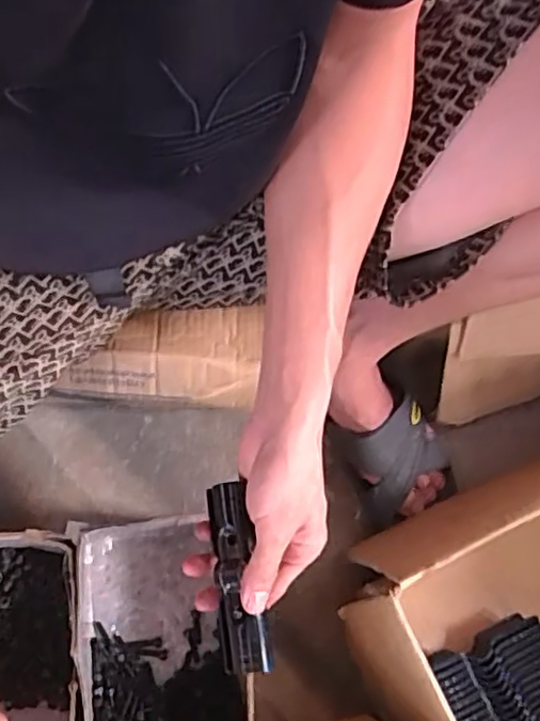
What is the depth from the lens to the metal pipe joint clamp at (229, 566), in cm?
48.5
